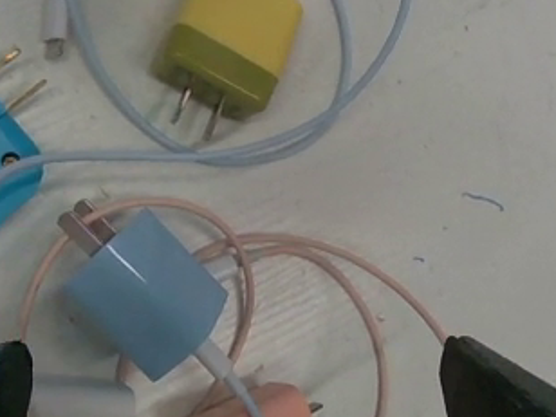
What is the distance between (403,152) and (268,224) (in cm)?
7.1

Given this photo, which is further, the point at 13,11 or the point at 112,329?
the point at 13,11

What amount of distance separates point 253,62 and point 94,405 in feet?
0.41

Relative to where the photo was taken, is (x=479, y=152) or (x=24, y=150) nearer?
(x=24, y=150)

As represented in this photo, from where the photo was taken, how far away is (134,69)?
0.26 meters

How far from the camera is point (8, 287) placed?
232 mm

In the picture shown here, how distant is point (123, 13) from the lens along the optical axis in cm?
25.5

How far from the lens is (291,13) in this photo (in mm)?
255

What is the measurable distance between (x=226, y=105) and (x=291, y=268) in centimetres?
6.8

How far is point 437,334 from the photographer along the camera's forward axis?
0.30 metres

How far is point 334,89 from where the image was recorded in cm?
29.1

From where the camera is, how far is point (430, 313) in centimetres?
30.3

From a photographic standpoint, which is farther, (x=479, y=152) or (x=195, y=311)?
(x=479, y=152)

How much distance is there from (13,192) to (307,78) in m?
0.12

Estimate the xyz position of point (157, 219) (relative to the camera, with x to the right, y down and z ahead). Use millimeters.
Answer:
(-44, 4, 256)

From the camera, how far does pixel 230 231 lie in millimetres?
262

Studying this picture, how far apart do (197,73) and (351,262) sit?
0.331 feet

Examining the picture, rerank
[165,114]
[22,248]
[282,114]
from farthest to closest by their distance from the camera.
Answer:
1. [282,114]
2. [165,114]
3. [22,248]

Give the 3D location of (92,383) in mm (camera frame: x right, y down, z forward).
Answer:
(-58, 55, 219)

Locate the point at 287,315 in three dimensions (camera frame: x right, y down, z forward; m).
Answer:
(0.004, 0.042, 0.275)

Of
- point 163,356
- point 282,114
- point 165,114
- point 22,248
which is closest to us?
point 163,356

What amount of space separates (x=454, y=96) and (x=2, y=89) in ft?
0.62

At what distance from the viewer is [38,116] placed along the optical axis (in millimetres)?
240
